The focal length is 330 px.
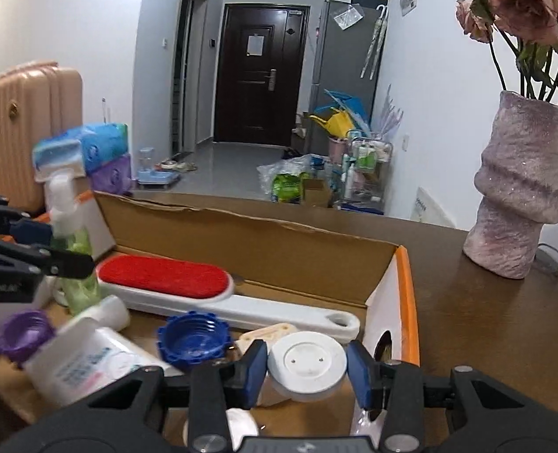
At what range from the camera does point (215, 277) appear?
0.263 meters

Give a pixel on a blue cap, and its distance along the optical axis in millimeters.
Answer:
[194, 342], 209 millimeters

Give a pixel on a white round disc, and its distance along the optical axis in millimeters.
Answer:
(309,364), 132 millimeters

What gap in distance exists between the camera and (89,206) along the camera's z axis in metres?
0.316

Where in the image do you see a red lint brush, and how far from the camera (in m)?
(166,276), 0.258 m

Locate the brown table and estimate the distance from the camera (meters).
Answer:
[526,327], 0.267 meters

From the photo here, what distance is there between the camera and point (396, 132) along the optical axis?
5.967 ft

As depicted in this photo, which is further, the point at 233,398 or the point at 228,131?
the point at 228,131

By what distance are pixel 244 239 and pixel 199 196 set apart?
256mm

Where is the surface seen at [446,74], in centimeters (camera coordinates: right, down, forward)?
(66.6, -65.4, 112.4)

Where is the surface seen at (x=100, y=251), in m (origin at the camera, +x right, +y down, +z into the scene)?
(-0.197, 0.021, 0.323)

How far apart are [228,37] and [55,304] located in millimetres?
4739

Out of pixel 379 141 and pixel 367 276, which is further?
pixel 379 141

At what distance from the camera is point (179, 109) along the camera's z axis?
3569mm

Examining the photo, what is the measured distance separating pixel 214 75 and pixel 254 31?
849mm

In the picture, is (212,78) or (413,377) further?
(212,78)

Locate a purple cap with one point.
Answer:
(25, 334)

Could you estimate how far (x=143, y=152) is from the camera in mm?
2776

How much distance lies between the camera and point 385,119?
212.0 centimetres

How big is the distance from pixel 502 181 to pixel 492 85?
0.687 meters

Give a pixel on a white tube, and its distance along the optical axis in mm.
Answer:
(82, 362), 149 mm

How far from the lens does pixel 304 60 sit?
412.3 cm

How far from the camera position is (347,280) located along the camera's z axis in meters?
0.277
